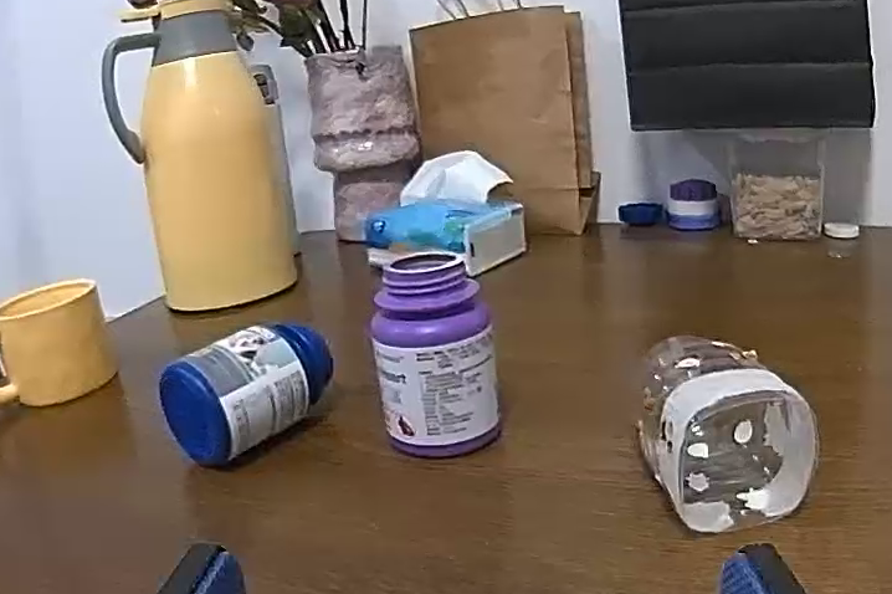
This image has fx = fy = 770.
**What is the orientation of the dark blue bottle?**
Lying on its side

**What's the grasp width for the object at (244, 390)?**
approx. 6.6 centimeters

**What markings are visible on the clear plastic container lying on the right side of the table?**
It has scattered white spots on it.

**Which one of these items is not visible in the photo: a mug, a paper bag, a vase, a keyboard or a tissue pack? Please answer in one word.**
Keyboard

